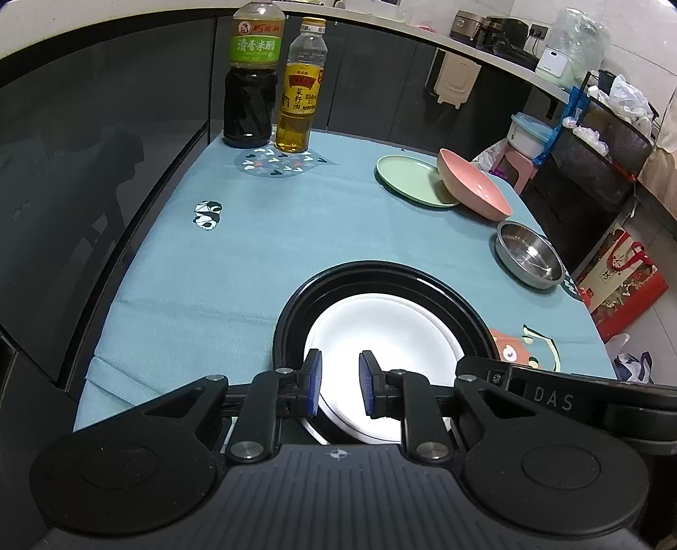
the surface at (437, 133) range from camera: 149 centimetres.
depth excess of the oil bottle @ (300, 97) over the round black tray @ (380, 267): 14 centimetres.
farther of the surface at (459, 87) and the green plate @ (405, 180): The surface at (459, 87).
camera depth of the surface at (475, 83): 126 centimetres.
